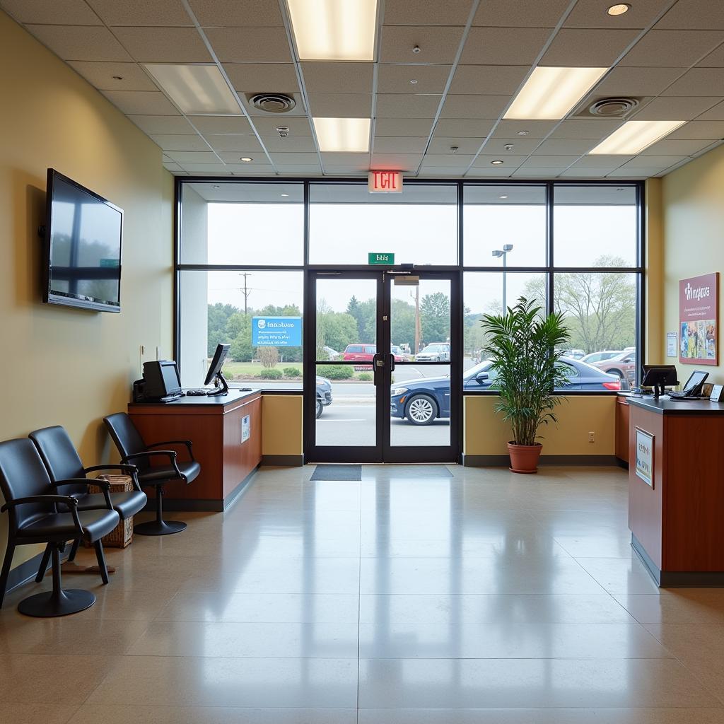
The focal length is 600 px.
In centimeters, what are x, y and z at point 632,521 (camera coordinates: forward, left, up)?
(446, -201, -119)

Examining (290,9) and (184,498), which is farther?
(184,498)

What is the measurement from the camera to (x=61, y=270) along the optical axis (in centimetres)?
412

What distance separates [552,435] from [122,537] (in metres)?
5.35

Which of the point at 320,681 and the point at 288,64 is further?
the point at 288,64

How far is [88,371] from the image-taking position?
475cm

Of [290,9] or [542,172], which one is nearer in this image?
[290,9]

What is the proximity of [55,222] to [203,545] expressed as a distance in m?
2.51

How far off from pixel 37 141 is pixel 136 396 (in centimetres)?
237

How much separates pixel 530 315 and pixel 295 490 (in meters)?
3.43

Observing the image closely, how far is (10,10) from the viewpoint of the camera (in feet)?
12.1

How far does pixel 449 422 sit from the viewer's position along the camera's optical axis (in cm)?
785

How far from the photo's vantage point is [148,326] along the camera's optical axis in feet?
20.0

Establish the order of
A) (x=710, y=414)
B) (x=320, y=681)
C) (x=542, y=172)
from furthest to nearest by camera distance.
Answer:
(x=542, y=172) → (x=710, y=414) → (x=320, y=681)

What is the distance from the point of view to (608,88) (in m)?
4.86

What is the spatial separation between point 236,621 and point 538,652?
60.9 inches

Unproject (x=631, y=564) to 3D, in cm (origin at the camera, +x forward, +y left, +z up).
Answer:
(412, -185, -139)

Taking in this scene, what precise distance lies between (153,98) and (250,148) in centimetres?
143

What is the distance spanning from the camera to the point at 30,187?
12.9 ft

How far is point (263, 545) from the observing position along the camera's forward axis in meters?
4.46

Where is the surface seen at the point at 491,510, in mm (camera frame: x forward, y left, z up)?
(5480, -1187, -1361)

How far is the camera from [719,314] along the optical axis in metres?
6.21

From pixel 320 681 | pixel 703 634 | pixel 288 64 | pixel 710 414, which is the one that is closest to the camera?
pixel 320 681
